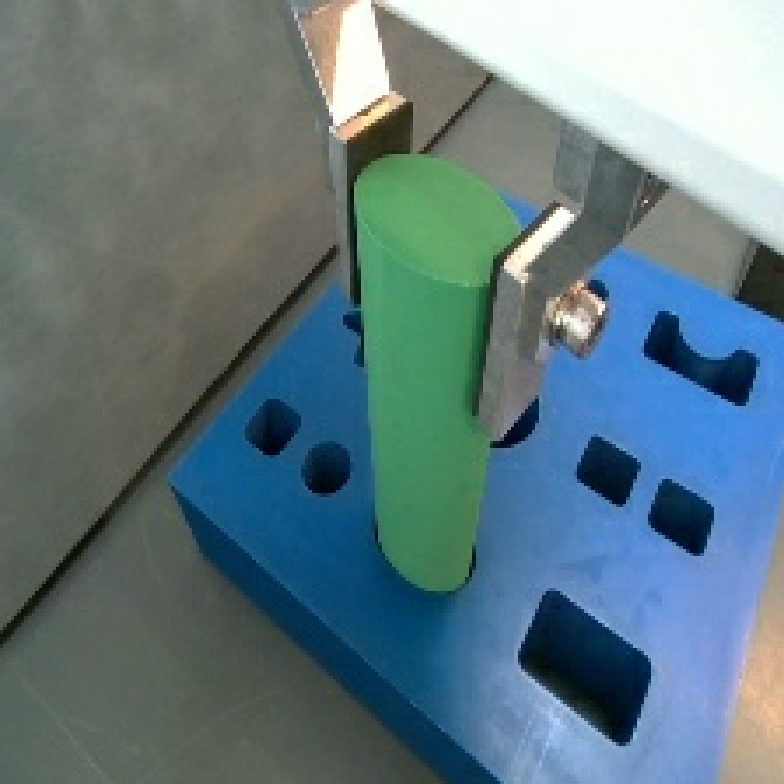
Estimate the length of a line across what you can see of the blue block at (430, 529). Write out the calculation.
Real size: about 24.3 cm
Endpoints: (177, 470), (753, 606)
Apparent size = sqrt((753 - 177)^2 + (606 - 470)^2) = 592 px
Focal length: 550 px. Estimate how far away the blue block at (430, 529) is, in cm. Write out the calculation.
Depth = focal length * real size / apparent size = 550 * 24.3 / 592 = 22.6 cm
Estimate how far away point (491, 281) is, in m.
0.122
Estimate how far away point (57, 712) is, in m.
0.247
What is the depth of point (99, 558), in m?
0.285
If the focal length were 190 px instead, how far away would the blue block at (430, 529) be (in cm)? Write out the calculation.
Depth = focal length * real size / apparent size = 190 * 24.3 / 592 = 7.8 cm
